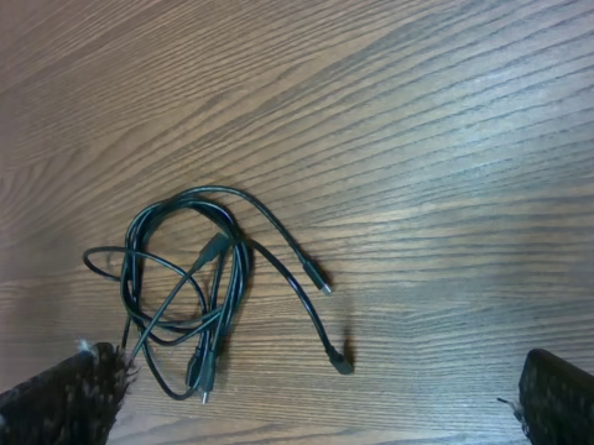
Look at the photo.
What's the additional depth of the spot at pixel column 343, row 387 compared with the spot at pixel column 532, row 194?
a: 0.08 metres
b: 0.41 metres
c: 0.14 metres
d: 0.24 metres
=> a
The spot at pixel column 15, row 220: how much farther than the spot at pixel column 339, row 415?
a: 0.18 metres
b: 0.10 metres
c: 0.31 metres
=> a
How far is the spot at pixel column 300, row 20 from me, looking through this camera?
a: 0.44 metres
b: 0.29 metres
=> b
